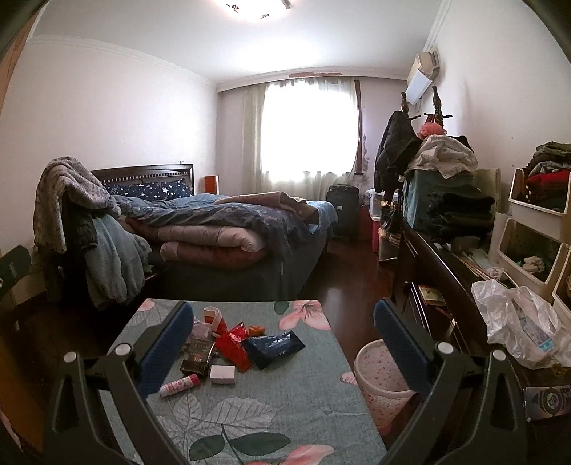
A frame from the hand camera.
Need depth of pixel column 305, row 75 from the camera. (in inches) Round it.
111 inches
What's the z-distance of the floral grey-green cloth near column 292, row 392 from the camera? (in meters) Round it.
0.34 meters
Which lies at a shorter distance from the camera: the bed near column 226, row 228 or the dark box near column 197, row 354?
The dark box
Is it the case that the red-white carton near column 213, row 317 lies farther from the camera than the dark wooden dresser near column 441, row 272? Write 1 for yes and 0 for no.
0
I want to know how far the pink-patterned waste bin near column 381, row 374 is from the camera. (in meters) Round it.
0.60 meters
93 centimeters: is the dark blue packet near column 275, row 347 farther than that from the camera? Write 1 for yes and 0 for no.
0
